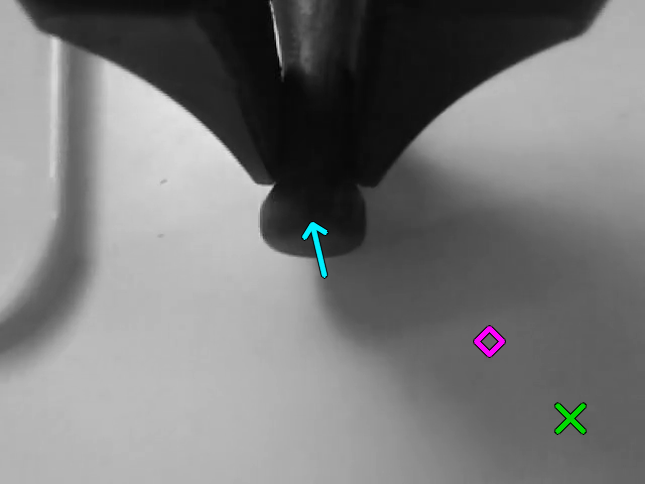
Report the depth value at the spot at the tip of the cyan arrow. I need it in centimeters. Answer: 10.6 centimeters
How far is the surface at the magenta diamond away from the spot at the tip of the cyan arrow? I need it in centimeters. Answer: 4.9 centimeters
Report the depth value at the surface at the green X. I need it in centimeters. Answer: 10.7 centimeters
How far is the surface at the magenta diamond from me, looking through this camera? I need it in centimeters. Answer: 11.5 centimeters
